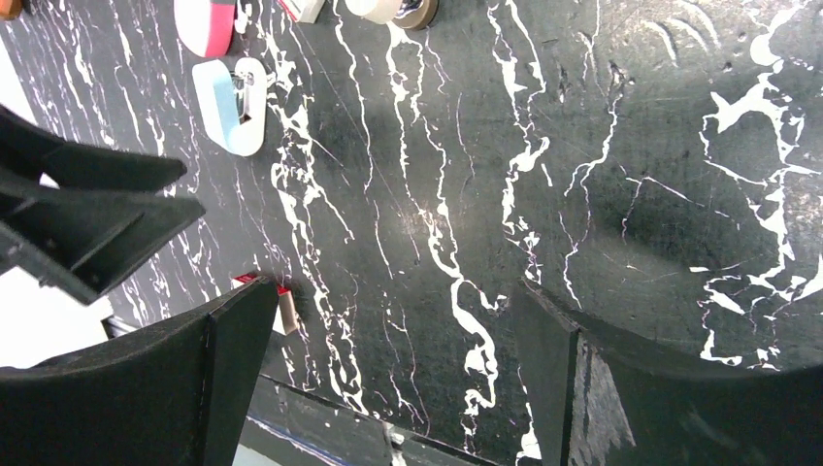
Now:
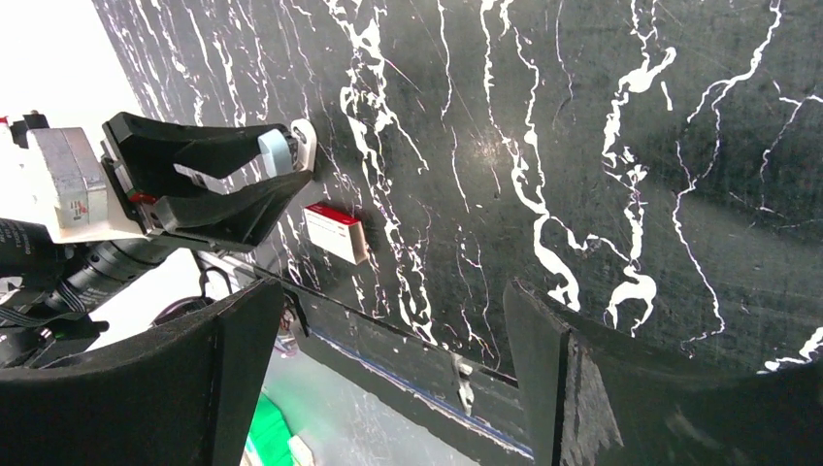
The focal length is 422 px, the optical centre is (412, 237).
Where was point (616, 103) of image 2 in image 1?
[509, 180]
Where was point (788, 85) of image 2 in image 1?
[630, 169]
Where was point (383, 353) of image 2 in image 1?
[315, 429]
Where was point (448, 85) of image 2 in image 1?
[370, 163]
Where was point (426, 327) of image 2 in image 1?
[357, 396]
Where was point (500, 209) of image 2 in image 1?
[420, 274]
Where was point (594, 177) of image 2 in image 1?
[498, 243]
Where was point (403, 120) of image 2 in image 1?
[330, 194]
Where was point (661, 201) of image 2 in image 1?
[553, 263]
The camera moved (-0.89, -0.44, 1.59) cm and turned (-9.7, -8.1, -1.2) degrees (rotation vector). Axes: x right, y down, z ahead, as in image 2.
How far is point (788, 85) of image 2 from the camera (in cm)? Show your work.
In image 1: (630, 169)
Lens distortion: small
Corrected for the turn = (630, 169) rotated by (9.7, 8.1, 1.2) degrees = (727, 89)
Disparity in x = 727 - 788 = -61 px
Pixels from centre = 727 - 412 = 315 px
Depth = (focal length · move right - pixels from centre · move ahead) / disparity = (422 · (-0.89) - 315 · 1.59) / (-61) = (-375.58 - 500.85) / (-61) = -876.43 / (-61) = 14.4 cm
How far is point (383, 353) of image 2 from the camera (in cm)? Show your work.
In image 1: (315, 429)
Lens distortion: small
Corrected for the turn = (315, 429) rotated by (9.7, 8.1, 1.2) degrees = (377, 344)
Disparity in y = 344 - 353 = -9 px, too small to triangulate
Estimated depth ≈ 44.4 cm
